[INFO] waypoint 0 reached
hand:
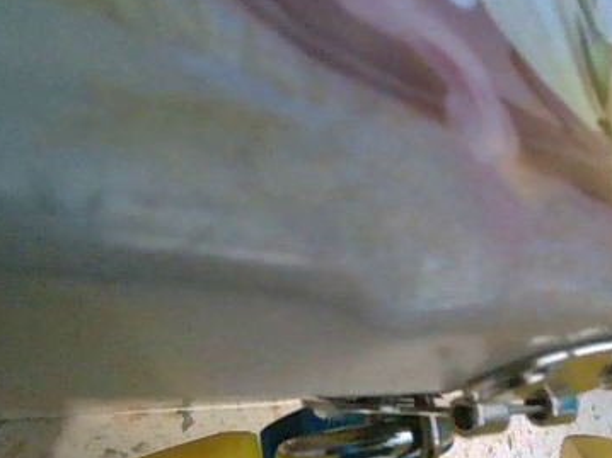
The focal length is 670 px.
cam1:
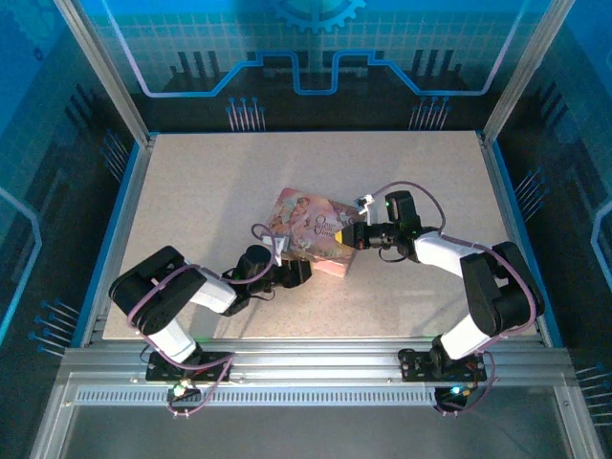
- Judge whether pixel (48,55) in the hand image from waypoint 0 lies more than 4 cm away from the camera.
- no
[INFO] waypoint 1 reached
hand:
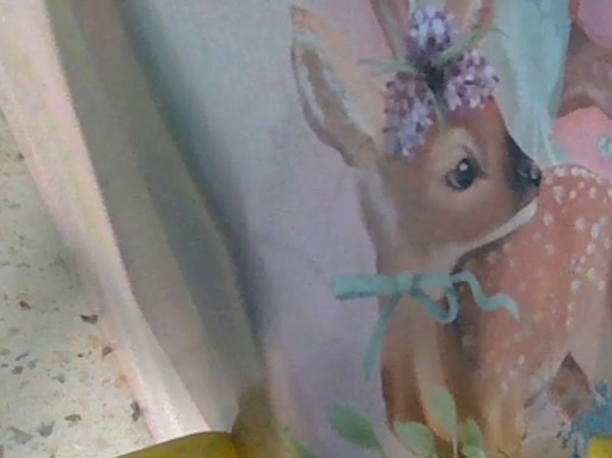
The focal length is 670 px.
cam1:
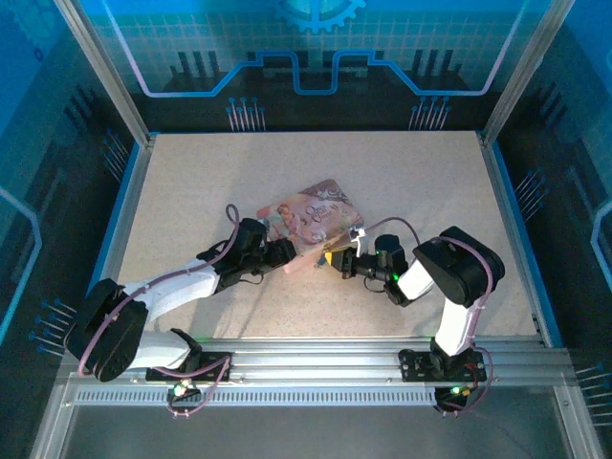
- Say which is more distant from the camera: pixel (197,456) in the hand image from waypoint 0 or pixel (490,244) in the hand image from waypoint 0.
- pixel (197,456) in the hand image from waypoint 0
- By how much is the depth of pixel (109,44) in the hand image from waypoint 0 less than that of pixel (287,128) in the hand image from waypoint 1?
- 4.1 cm
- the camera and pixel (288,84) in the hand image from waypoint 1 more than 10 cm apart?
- no
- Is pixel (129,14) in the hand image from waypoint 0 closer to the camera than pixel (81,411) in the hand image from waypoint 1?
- yes
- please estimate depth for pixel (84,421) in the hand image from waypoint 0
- about 10.5 cm
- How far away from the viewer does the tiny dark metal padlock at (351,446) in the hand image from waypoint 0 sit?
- about 7.0 cm
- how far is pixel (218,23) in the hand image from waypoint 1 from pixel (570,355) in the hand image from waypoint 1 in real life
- about 6.1 cm
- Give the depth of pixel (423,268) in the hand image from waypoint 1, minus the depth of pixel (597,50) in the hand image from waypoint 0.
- 2.0 cm
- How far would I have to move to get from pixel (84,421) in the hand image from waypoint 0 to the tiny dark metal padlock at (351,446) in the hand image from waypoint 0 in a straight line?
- about 5.2 cm
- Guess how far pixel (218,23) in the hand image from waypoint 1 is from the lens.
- about 6.5 cm
